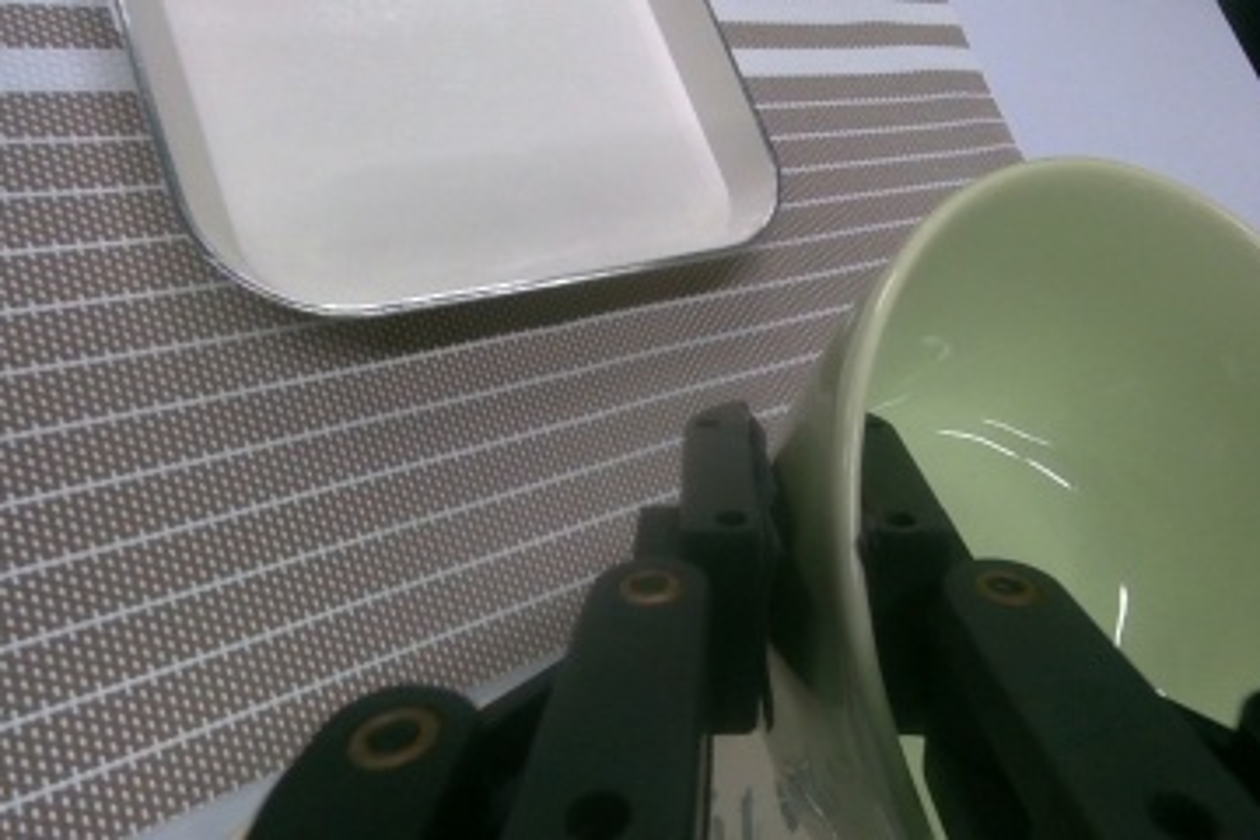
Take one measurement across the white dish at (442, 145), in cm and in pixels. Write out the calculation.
Actual size ≈ 15.4 cm
Edges: (166, 159), (771, 159)
Size in pixels = 771 - 166 = 605 px
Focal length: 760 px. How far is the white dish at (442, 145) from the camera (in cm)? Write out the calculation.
Depth = focal length · actual size / size in pixels = 760 · 15.4 / 605 = 19.3 cm
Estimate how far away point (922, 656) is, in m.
0.070
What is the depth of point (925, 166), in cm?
28.6
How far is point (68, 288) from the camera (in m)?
0.153
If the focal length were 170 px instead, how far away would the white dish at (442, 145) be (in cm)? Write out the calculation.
Depth = focal length · actual size / size in pixels = 170 · 15.4 / 605 = 4.3 cm
